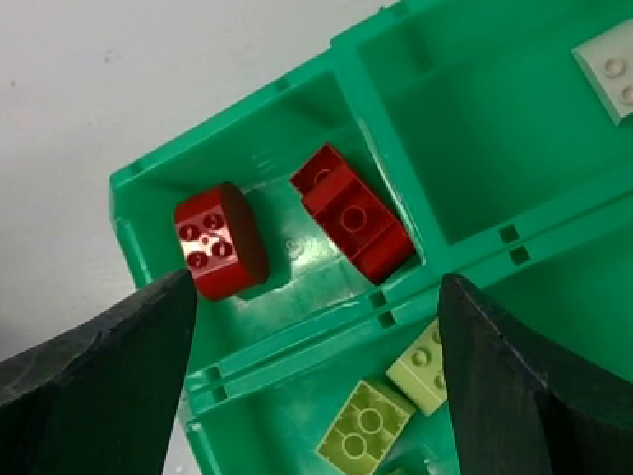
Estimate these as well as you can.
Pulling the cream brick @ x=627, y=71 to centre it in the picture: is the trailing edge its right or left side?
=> right
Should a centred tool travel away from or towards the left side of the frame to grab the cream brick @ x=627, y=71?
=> away from
